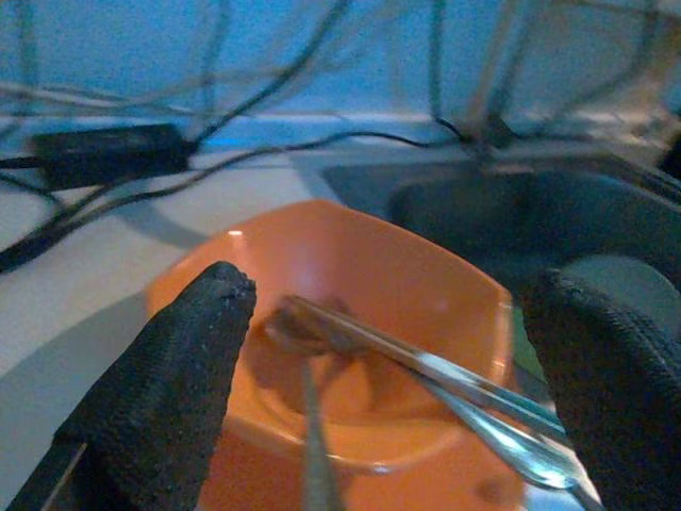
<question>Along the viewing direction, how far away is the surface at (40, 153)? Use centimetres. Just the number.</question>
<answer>36.2</answer>
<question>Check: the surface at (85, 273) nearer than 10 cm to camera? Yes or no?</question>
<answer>No.</answer>
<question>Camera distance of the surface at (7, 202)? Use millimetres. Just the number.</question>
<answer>344</answer>
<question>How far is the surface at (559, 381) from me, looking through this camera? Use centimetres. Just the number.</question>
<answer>8.5</answer>
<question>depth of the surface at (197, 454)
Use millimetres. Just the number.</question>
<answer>71</answer>
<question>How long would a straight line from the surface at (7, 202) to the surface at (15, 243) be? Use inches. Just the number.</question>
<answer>2.3</answer>
